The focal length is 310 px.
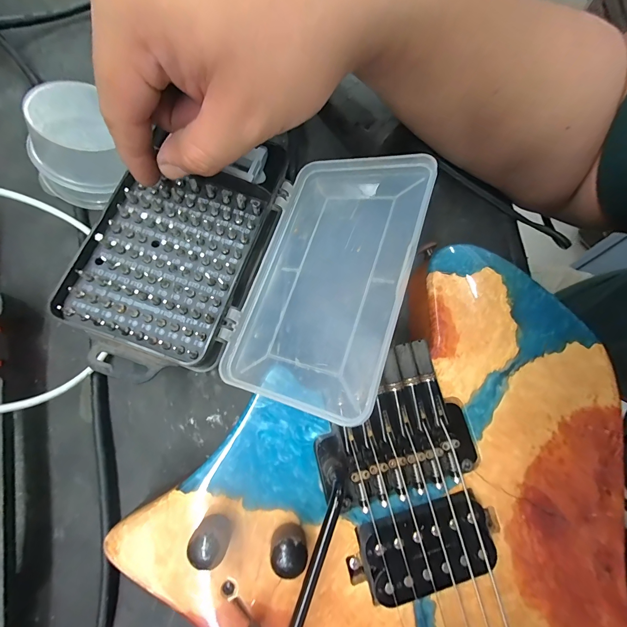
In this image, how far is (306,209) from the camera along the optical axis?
21.8 cm

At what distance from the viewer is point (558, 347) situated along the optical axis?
19.7 centimetres

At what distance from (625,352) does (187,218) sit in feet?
0.96

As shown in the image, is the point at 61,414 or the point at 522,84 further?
the point at 61,414

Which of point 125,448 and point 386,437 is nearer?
point 386,437

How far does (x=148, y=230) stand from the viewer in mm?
193

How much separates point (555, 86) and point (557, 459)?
8.56 inches

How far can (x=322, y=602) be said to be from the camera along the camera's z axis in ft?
0.52

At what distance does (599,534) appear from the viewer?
17.5 cm

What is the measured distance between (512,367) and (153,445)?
0.767 ft

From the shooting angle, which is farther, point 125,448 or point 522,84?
point 125,448

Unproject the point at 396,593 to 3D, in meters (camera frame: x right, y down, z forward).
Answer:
(0.041, 0.139, 0.155)

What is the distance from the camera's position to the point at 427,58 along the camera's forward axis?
0.497 feet

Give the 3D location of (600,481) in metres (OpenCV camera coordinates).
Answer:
(0.168, 0.098, 0.182)

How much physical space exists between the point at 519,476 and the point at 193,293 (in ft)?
0.71

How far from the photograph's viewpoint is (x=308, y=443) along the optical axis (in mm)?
174

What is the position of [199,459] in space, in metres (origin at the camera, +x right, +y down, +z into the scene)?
(-0.075, 0.097, 0.206)

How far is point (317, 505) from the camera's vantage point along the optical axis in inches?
6.56

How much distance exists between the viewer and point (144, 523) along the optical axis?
0.518ft

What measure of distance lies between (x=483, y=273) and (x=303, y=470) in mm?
165

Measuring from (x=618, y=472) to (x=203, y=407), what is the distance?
0.847 feet
